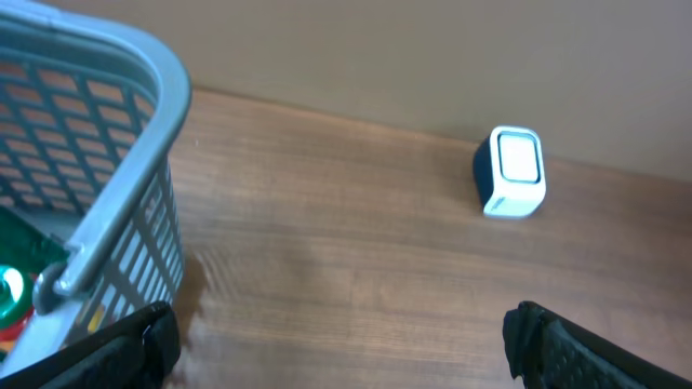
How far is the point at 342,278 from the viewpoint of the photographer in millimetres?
464

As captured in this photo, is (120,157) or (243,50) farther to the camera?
(243,50)

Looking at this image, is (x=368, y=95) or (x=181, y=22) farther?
(x=368, y=95)

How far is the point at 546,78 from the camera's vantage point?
531mm

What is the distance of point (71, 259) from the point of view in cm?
14.6

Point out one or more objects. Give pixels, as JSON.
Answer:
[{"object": "grey plastic mesh basket", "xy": [151, 151]}]

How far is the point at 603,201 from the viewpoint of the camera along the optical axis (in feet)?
2.085

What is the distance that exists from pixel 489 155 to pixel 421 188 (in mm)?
117

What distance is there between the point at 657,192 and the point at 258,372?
0.786 m

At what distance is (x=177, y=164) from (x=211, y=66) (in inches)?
6.76

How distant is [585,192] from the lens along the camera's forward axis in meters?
0.638

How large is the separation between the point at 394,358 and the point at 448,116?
0.403 meters

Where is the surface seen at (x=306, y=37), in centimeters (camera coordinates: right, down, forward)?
(-5.9, -22.9, 50.5)

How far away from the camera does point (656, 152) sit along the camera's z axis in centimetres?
64.7

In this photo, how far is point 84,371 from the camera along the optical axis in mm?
63

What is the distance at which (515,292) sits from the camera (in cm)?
50.0

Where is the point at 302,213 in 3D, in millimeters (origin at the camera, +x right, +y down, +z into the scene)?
(-65, 26, 508)

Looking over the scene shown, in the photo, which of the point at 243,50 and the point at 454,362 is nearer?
the point at 454,362
